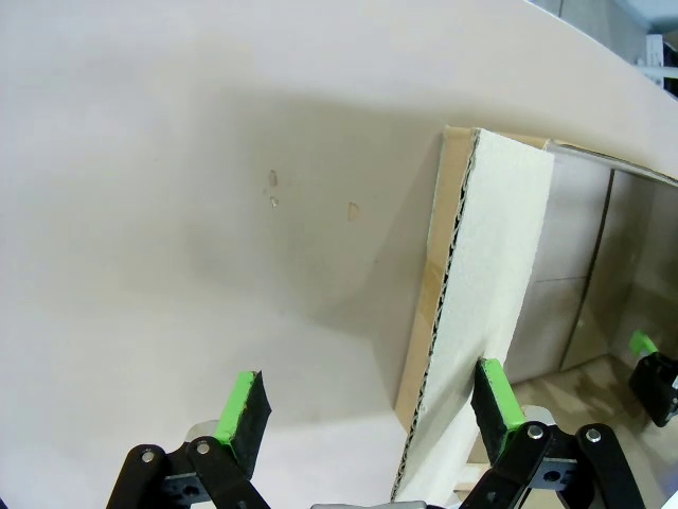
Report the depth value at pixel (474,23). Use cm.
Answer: 22.7
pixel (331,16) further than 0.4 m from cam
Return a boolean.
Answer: False
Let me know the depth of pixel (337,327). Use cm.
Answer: 28.2
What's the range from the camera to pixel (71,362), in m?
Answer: 0.221
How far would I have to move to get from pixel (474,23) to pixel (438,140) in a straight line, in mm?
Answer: 96
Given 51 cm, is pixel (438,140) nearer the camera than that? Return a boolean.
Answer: True
